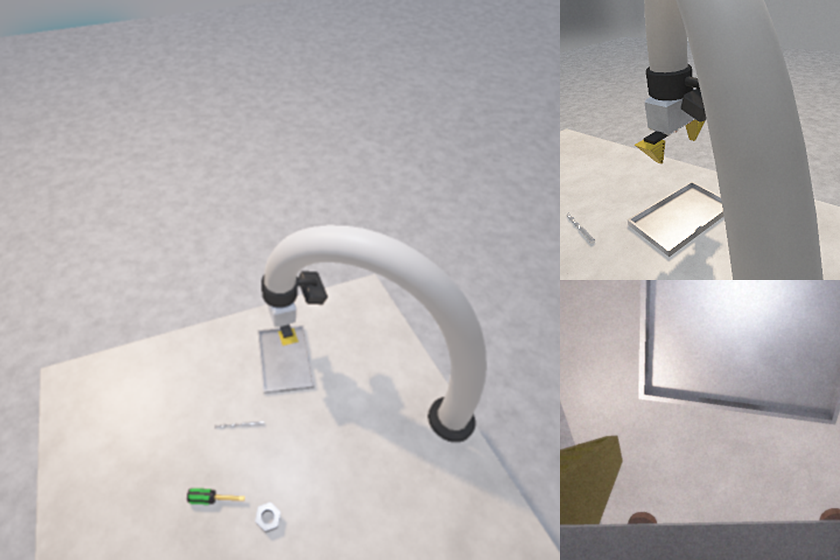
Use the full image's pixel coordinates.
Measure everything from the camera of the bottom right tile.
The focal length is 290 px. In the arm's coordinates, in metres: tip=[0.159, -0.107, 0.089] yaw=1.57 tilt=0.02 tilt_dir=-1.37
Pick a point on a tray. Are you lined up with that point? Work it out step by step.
Tray: at (748, 334)
Going straight down, the gripper lands at: (738, 349)
Gap right in the image ≈ 0.008 m
Gap up in the image ≈ 0.012 m
Image right, in the arm's axes = (cos(yaw), sin(yaw)) = (cos(1.57), sin(1.57)) = (0.001, 1.000)
Image up, in the arm's axes = (-sin(yaw), cos(yaw)) = (-1.000, 0.001)
Move = gap right · image right + gap up · image up = 0.008 · (0.001, 1.000) + 0.012 · (-1.000, 0.001) = (-0.012, 0.008) m
Goal = tip + move = (0.159, -0.107) + (-0.012, 0.008) = (0.147, -0.099) m
Distance to move = √((-0.012)² + 0.008²) = 0.014 m
Lined up (within 0.02 m)? 0.014 < 0.02, so yes
